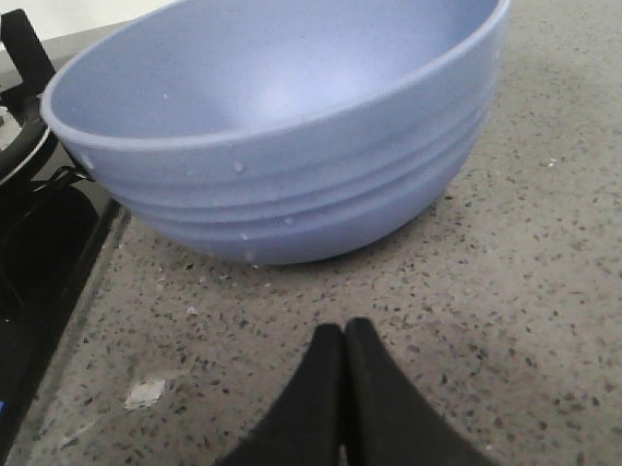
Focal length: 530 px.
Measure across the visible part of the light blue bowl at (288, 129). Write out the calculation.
True size ≈ 12.6 cm
Opposite edges: (42, 114), (485, 114)
Size in pixels = 485 - 42 = 443 px
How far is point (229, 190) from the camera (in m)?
0.127
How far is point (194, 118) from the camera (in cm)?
23.5
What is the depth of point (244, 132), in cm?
11.6
